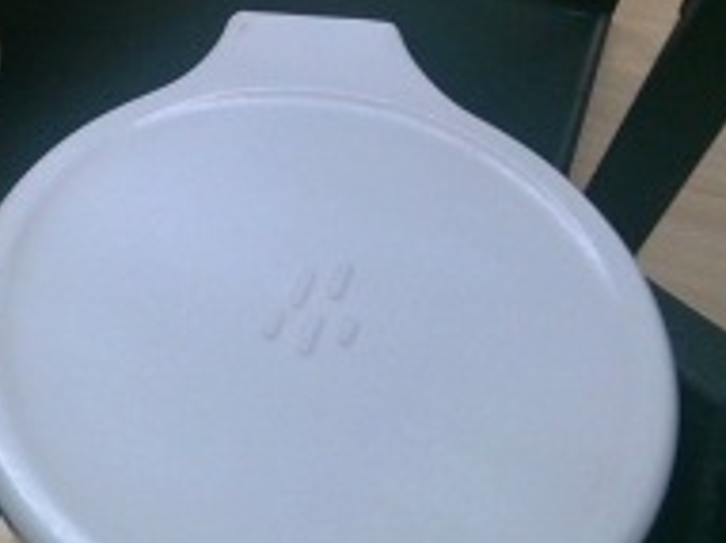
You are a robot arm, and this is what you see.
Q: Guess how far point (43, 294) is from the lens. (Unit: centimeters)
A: 7.1 cm
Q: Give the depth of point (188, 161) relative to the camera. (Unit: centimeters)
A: 8.3 cm
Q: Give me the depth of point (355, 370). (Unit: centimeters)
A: 7.1 cm
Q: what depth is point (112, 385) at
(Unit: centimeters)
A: 6.6 cm
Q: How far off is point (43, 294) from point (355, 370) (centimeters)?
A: 2.8 cm
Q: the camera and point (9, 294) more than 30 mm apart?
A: Yes
